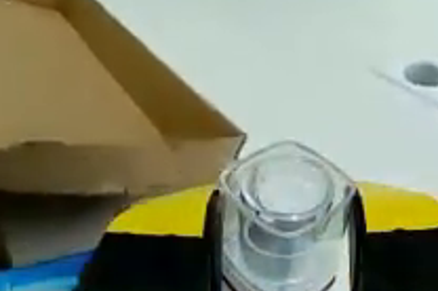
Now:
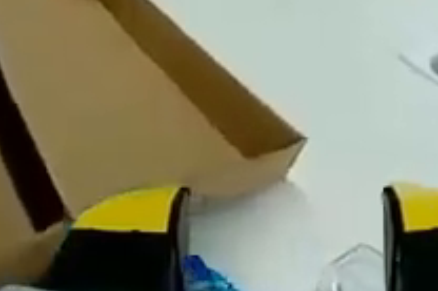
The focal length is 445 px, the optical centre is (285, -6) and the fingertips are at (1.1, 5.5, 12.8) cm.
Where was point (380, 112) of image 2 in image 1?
[346, 120]
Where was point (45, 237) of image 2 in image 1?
out of view
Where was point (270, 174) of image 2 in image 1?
[201, 167]
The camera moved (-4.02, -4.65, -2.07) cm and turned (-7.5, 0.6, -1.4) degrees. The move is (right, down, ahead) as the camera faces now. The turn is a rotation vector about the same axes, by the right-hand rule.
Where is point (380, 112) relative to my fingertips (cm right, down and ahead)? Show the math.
In image 1: (346, 120)
Lens distortion: small
Without the rotation = (346, 120) rotated by (7.5, -0.6, 1.4) degrees = (337, 60)
Disparity in y = 60 - 112 = -52 px
Pixels from centre = 60 - (-6) = 66 px
Depth = (focal length * move down - pixels from centre * move ahead) / disparity = (445 * (-4.65) - 66 * (-2.07)) / (-52) = (-2069.25 - (-136.62)) / (-52) = -1932.63 / (-52) = 37.2 cm
Right of the camera ≈ 8.2 cm
Down from the camera ≈ 10.3 cm
Offset = (right, down, depth) - fingertips = (8.2, 10.3, 37.2) - (1.1, 5.5, 12.8) = (7.1, 4.8, 24.4) cm
Between the fingers? no
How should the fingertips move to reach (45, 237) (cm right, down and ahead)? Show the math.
In image 1: out of view, so can't triangulate
Depth by eye ≈ 15.3 cm
Right of the camera ≈ -10.5 cm
Down from the camera ≈ 10.7 cm
Offset = (right, down, depth) - fingertips = (-10.5, 10.7, 15.3) - (1.1, 5.5, 12.8) = (-11.6, 5.2, 2.5) cm
Between the fingers? no
